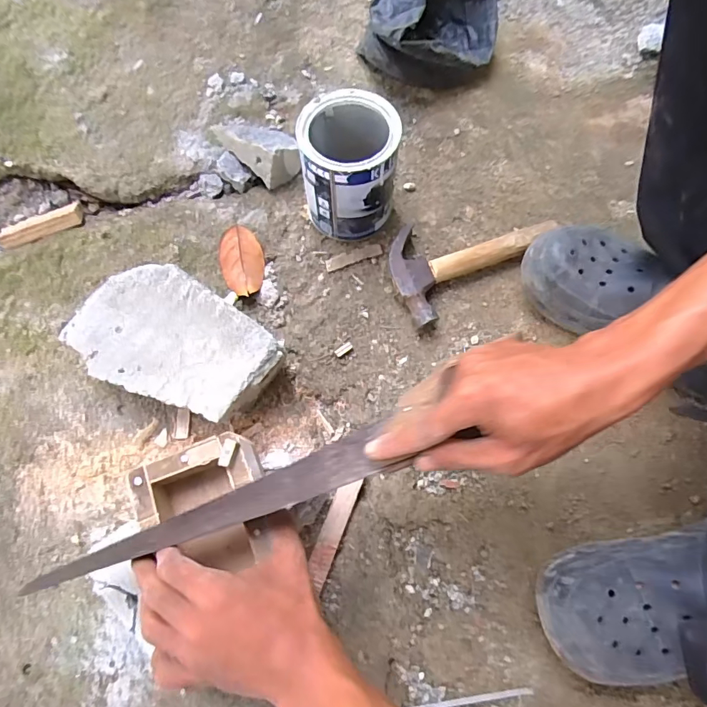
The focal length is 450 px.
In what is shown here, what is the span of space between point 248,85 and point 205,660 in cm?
70.3

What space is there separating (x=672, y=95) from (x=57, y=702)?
77.9 centimetres

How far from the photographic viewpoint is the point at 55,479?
0.489 metres

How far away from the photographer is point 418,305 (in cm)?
52.6

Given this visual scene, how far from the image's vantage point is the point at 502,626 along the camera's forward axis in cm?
45.4

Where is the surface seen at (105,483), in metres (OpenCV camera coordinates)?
(-0.271, 0.142, 0.486)

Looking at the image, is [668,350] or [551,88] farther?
[551,88]

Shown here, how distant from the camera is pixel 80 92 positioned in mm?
657

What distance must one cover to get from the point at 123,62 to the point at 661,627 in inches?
37.98

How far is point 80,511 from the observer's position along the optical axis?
479 mm

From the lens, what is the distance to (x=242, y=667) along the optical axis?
0.289 m

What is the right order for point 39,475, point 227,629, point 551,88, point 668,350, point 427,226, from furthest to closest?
point 551,88, point 427,226, point 39,475, point 227,629, point 668,350

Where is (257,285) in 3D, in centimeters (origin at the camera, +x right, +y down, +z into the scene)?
(-12.1, -8.6, 56.3)

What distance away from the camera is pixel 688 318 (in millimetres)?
253

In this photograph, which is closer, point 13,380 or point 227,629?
point 227,629

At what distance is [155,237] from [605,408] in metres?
0.543

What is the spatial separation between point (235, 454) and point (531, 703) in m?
0.375

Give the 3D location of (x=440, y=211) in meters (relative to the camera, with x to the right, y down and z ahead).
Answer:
(0.115, -0.189, 0.602)

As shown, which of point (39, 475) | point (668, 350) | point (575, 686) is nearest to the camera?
point (668, 350)

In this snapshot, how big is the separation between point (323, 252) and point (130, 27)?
1.604ft

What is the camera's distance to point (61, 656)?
44.1 cm

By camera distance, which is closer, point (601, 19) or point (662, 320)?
point (662, 320)

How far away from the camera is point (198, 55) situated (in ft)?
2.248
